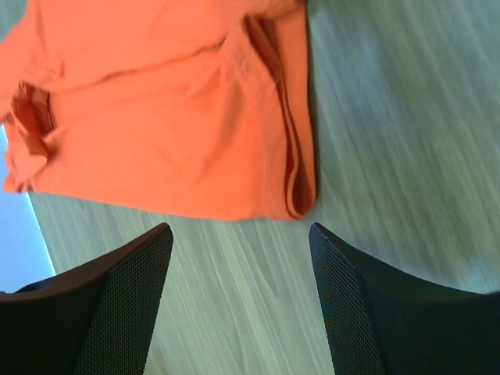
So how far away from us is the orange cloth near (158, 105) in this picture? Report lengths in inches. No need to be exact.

10

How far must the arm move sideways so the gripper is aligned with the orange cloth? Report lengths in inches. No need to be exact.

left: 3

